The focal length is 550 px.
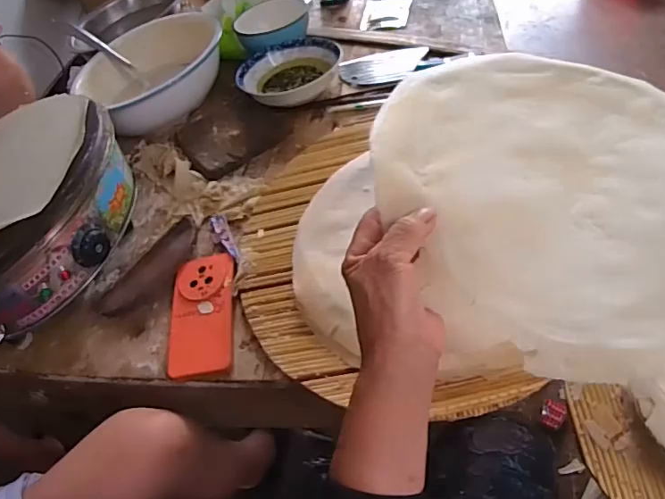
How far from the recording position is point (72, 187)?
2.001 feet

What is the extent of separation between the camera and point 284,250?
643 millimetres

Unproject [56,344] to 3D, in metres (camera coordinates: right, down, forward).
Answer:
(-0.370, 0.126, 0.653)

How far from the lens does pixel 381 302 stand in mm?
350

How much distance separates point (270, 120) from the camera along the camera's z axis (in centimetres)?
84.2

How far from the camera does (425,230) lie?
380mm

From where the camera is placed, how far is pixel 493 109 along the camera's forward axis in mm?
485

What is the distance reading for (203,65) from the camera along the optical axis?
2.945 ft

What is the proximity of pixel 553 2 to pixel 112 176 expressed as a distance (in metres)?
1.748

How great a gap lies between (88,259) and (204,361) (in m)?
0.211

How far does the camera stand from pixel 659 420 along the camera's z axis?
1.725ft

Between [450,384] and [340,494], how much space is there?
184 millimetres

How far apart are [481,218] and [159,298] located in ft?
1.399

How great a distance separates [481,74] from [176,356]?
440 mm

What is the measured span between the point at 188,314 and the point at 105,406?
0.276 meters

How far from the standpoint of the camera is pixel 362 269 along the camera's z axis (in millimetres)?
370

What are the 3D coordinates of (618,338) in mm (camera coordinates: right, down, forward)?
(200, 66, 349)

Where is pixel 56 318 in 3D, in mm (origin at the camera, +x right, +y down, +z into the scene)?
(-382, 96, 680)
